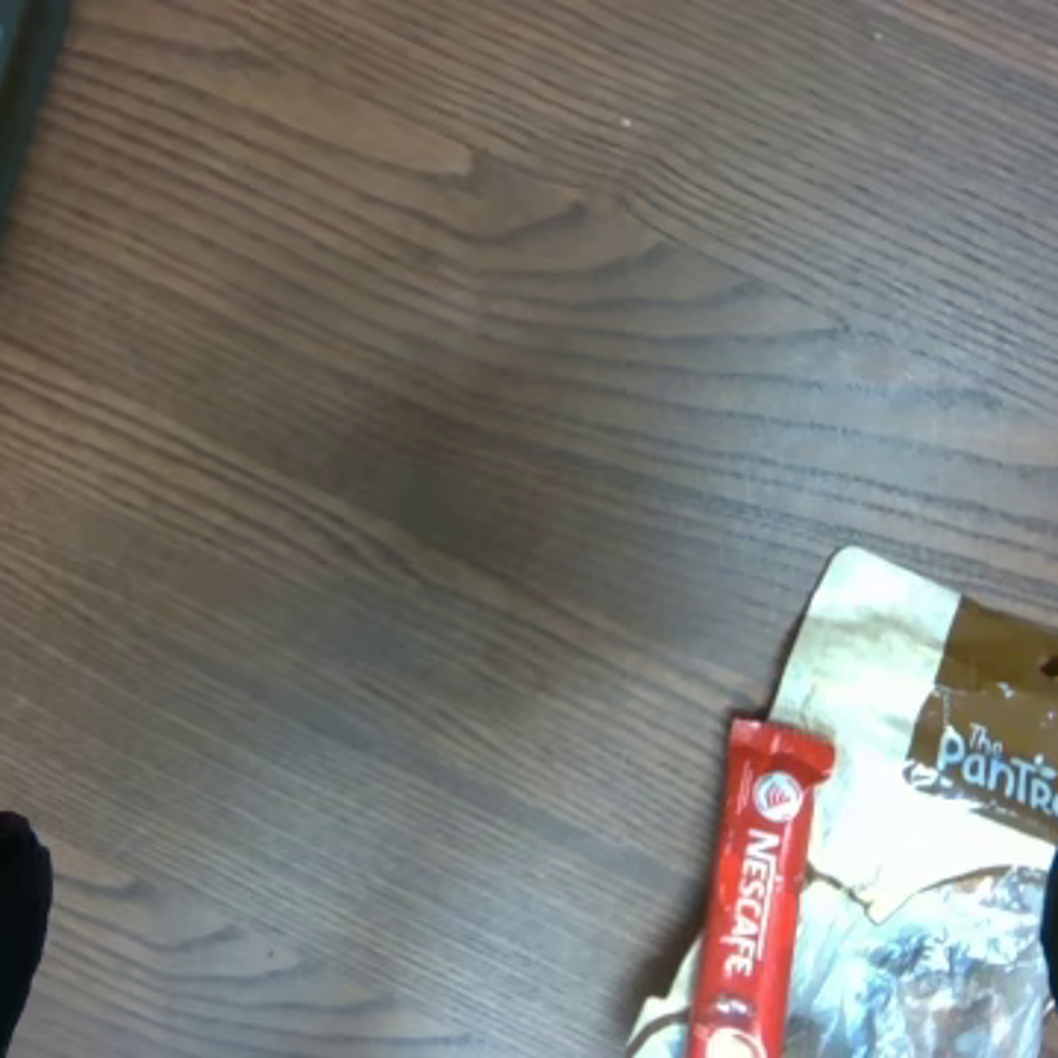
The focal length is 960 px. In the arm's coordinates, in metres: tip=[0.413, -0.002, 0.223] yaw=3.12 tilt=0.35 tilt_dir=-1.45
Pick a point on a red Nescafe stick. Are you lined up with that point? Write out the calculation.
Red Nescafe stick: at (777, 753)
Spot straight below the gripper: (569, 559)
Offset right in the picture ≈ 0.068 m
Offset up in the picture ≈ -0.061 m
Picture right, in the arm's axes = (cos(yaw), sin(yaw)) = (cos(3.12), sin(3.12)) = (-1.000, 0.022)
Picture up, in the arm's axes = (-sin(yaw), cos(yaw)) = (-0.022, -1.000)
Move = offset right * picture right + offset up * picture up = 0.068 * (-1.000, 0.022) + (-0.061) * (-0.022, -1.000) = (-0.067, 0.062) m
Target = tip + move = (0.413, -0.002) + (-0.067, 0.062) = (0.346, 0.060) m
Distance to move = sqrt((-0.067)^2 + 0.062^2) = 0.091 m
Lined up (within 0.02 m)? 0.091 >= 0.02, so no
